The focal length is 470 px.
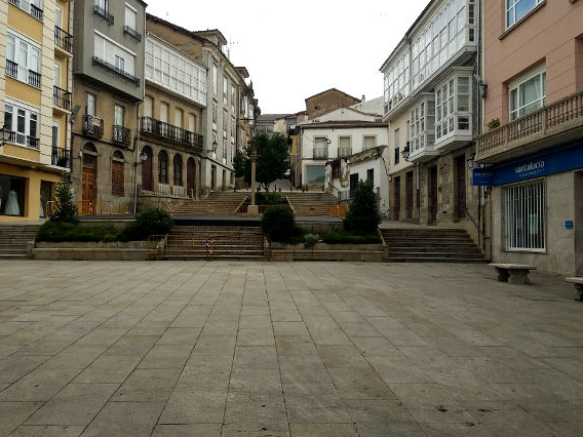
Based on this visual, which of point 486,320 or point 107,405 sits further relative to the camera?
point 486,320

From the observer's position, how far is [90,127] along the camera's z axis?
27112 mm

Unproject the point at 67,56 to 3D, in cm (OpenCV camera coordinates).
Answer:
(-1257, -907, 2605)

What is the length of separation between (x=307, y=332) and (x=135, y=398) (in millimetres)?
2771

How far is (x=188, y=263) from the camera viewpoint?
15877 millimetres

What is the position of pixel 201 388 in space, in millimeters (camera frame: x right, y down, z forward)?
(-754, 1425, 3943)

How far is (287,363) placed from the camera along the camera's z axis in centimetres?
470

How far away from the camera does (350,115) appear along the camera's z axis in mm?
49397

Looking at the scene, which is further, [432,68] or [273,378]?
[432,68]

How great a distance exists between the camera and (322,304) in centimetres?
824

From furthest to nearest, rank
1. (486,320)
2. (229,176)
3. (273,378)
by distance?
1. (229,176)
2. (486,320)
3. (273,378)

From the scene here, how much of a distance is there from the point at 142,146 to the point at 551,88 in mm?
25914

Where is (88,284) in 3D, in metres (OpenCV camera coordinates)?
(-4.44, 1.45, 10.22)

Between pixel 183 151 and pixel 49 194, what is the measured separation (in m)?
13.1

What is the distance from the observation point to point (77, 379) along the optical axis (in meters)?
4.14

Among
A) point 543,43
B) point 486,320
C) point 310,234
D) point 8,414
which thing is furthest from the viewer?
point 310,234

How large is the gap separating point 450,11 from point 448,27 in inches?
25.1

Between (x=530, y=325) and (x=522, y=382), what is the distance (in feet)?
9.11

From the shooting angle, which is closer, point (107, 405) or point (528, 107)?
point (107, 405)

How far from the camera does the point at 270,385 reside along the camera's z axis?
13.3ft

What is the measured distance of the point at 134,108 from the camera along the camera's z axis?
104 feet

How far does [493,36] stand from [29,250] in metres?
19.0

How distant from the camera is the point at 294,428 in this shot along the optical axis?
3.21 meters
